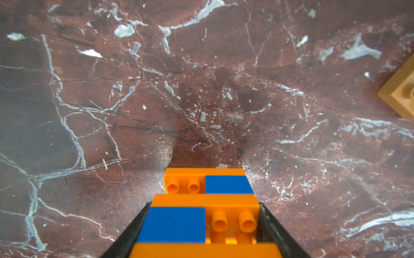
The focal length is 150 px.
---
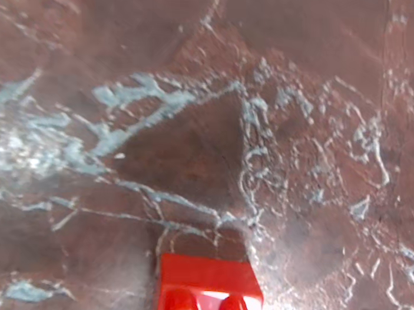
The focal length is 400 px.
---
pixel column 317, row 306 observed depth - 15.0 cm
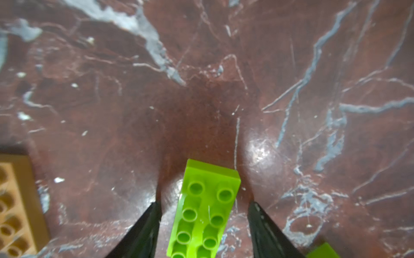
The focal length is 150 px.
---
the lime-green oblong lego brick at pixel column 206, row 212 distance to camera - 8.4 cm
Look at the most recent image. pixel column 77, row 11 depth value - 7.0 cm
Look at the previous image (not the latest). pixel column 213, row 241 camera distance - 13.9 cm
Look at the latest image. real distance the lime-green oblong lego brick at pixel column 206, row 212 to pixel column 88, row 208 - 8.1 cm
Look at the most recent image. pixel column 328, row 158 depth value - 8.8 cm
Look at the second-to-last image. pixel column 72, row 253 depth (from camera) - 13.3 cm
